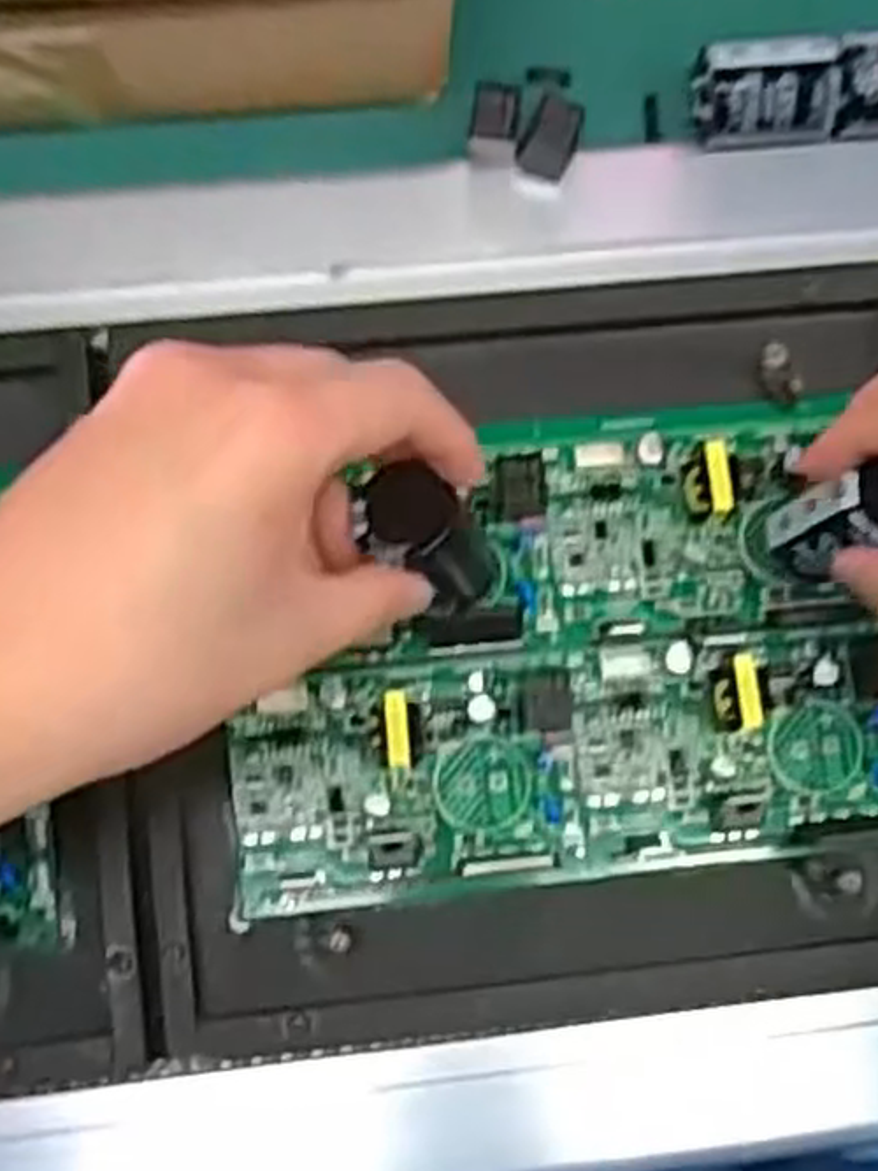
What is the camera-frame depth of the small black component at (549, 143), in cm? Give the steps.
Edge pixels: (569, 95), (528, 178)
Actual size parallel to the image plane ≈ 3.0 cm
Size in pixels = √((569 − 528)² + (178 − 95)²) = 93 px
Focal length ≈ 1230 px
Depth = focal length × actual size / size in pixels = 1230 × 3.0 / 93 = 39.7 cm
